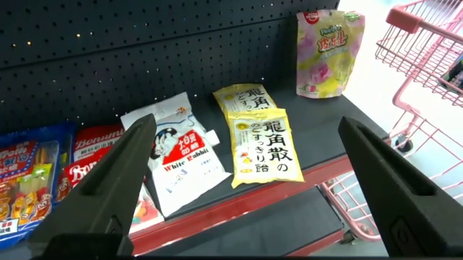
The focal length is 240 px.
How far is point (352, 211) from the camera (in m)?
0.840
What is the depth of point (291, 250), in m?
0.737
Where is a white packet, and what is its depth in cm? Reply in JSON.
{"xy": [177, 156], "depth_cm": 43.9}
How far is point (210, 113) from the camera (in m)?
0.566
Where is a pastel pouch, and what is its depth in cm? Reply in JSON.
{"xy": [329, 53], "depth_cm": 56.1}
